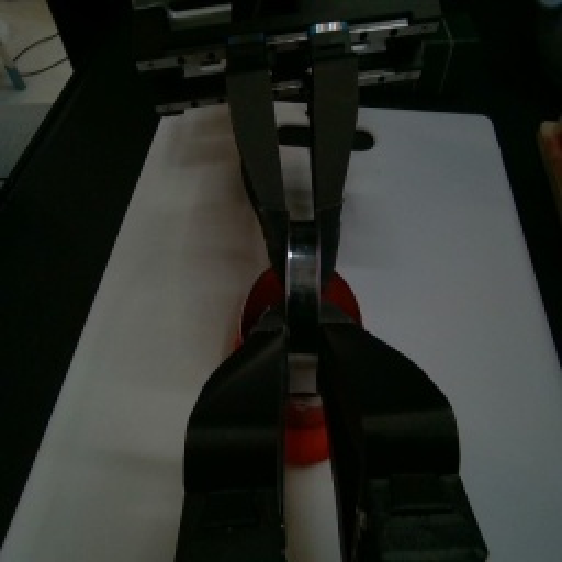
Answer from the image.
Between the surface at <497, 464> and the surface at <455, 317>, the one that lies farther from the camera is the surface at <455, 317>.
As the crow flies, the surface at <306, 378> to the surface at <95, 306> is 15.1 cm.
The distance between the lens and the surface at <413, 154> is 26.3 cm.
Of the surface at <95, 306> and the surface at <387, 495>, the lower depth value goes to the surface at <387, 495>.
